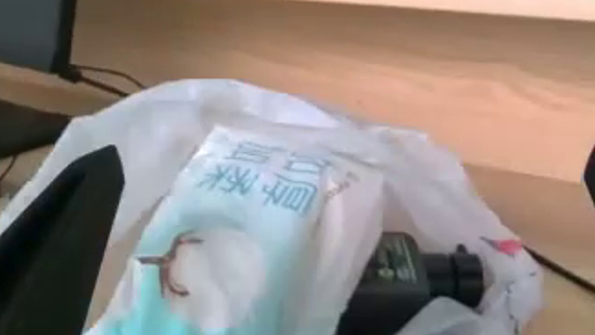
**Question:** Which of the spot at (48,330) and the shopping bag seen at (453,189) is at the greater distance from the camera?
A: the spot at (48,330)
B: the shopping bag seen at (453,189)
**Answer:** B

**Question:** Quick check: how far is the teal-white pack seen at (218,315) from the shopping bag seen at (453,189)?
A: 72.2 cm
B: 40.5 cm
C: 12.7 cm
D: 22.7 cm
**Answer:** D

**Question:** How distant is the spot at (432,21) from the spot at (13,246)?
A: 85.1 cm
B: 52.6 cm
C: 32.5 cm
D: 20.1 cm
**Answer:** B

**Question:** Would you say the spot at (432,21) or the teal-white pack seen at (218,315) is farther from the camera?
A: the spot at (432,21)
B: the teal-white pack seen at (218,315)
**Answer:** A

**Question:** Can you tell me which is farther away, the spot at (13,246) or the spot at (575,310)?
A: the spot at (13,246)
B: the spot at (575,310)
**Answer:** B

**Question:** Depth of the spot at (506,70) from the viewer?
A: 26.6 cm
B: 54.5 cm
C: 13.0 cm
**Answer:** B

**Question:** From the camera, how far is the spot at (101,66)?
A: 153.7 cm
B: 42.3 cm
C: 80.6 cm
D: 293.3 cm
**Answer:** C

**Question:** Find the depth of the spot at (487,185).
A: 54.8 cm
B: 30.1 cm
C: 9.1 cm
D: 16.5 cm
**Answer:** A

